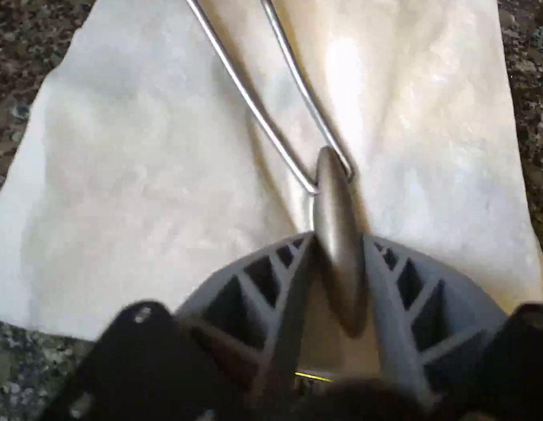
Prompt: Depth to the spot at (161, 366), please. Tell me briefly.
Response: Estimated at 7.1 cm.

Prompt: Depth to the spot at (8, 125), please. Tell me briefly.
Response: Estimated at 17.6 cm.

Prompt: Depth to the spot at (28, 115), please. Tell me briefly.
Response: Estimated at 17.8 cm.

